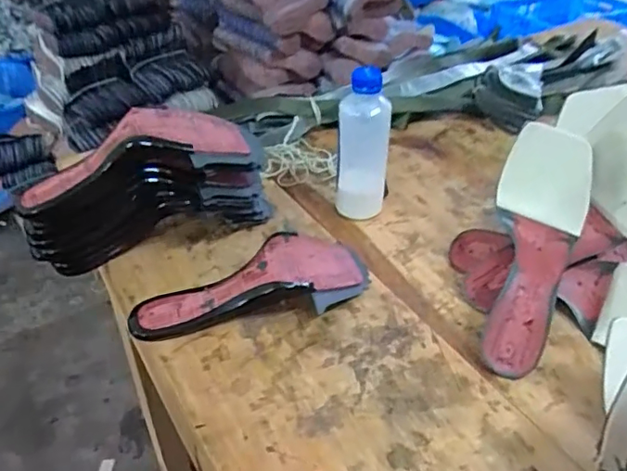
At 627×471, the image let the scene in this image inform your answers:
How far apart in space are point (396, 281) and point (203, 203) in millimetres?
219

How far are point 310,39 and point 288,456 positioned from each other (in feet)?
5.638

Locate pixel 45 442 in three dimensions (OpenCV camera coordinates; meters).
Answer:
(-0.559, 0.433, 1.141)

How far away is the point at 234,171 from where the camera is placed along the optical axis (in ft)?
1.810

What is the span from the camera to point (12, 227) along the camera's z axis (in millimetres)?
1609

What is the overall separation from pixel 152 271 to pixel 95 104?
1.334 meters

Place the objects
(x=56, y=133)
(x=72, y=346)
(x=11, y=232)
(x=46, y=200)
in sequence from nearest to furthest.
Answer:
(x=46, y=200)
(x=72, y=346)
(x=11, y=232)
(x=56, y=133)

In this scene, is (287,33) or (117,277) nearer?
(117,277)

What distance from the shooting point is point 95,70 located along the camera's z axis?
1.717 m

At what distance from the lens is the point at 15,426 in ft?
3.846

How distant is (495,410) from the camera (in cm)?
46.3

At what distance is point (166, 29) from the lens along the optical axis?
6.067 ft

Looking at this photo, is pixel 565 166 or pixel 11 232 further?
pixel 11 232

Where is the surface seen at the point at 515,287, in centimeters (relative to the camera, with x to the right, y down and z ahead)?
(19.0, 4.9, 51.4)

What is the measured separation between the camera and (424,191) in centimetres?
71.7

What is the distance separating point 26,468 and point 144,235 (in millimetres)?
791

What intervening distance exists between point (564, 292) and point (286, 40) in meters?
1.503

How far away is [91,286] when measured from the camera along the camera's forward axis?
1502mm

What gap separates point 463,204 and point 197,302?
36.7cm

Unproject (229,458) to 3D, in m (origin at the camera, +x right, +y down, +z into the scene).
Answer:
(-0.065, 0.173, 0.423)

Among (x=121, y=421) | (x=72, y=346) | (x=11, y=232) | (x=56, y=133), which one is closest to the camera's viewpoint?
(x=121, y=421)

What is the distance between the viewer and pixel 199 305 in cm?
52.0

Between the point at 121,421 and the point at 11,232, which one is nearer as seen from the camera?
the point at 121,421
